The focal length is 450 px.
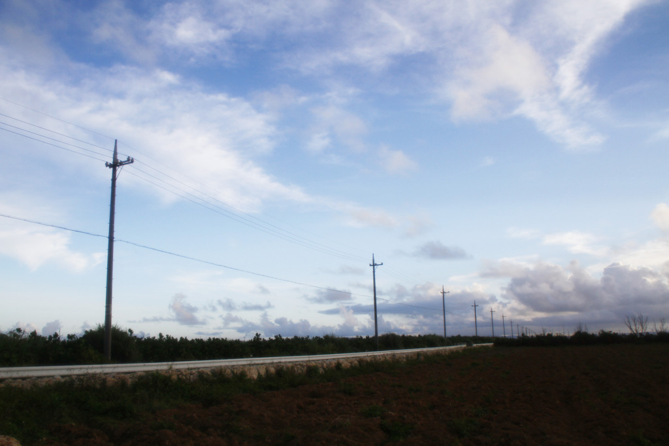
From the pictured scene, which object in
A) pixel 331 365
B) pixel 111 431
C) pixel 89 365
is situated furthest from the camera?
pixel 331 365

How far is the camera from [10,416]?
891cm

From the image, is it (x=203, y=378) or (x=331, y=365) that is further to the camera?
(x=331, y=365)

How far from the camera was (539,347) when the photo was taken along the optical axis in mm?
66688

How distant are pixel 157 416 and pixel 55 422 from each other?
2.04 meters

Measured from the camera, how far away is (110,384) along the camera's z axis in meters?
11.9

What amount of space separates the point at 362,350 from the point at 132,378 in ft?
111

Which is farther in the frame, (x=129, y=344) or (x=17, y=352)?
(x=129, y=344)

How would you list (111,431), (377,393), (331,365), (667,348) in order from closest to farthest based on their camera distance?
(111,431) < (377,393) < (331,365) < (667,348)

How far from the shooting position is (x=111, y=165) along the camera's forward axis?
21484 millimetres

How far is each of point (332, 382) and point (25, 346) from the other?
11.9m

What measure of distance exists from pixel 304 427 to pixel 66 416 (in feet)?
16.8

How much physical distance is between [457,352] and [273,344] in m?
21.6

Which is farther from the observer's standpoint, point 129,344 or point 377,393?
point 129,344

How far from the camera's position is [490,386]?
18.3m

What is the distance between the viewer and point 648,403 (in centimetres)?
1388

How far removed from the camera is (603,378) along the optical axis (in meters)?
20.9

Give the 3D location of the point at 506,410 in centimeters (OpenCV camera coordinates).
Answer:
(485, 527, 1280)

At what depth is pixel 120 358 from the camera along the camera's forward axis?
71.5 ft

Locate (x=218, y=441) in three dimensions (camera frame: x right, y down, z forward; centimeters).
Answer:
(-230, 433, 900)

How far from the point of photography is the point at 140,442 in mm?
8773

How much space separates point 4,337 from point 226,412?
37.5 ft

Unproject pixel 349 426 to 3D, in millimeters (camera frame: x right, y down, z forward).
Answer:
(342, 4519, 10125)
